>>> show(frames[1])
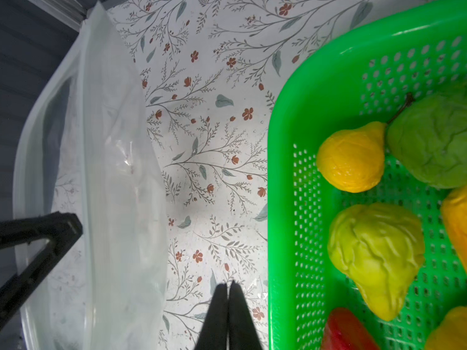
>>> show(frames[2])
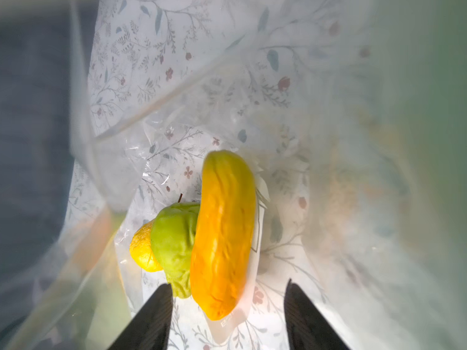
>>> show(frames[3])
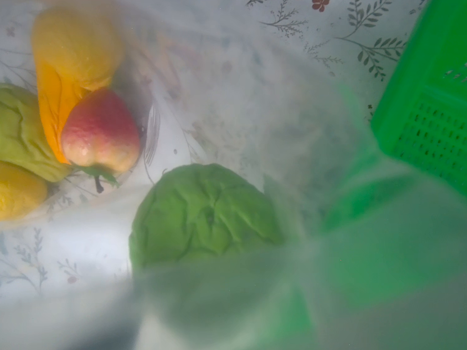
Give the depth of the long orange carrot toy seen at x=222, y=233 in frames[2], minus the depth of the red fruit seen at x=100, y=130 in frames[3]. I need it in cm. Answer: -3.5 centimeters
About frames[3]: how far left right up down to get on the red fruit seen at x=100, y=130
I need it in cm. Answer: 10.4 centimeters to the left, then 4.1 centimeters up
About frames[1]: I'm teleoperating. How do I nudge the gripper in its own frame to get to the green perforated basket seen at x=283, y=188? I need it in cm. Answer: 4.3 centimeters to the right, then 0.8 centimeters up, then 7.5 centimeters forward
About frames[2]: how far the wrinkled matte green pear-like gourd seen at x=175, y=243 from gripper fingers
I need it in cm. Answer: around 9.6 centimeters
